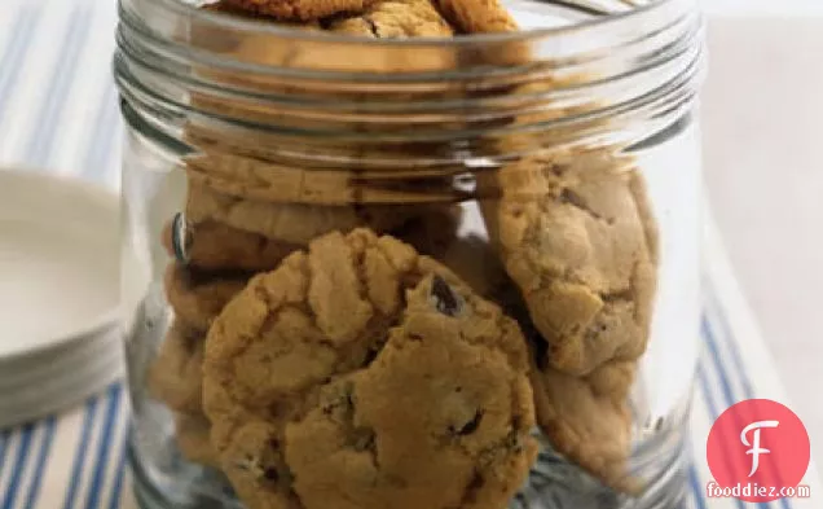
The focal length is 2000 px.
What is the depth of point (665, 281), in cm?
54.4
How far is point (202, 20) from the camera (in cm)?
49.5
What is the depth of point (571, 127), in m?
0.500
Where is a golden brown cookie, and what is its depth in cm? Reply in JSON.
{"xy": [289, 216], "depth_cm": 50.3}
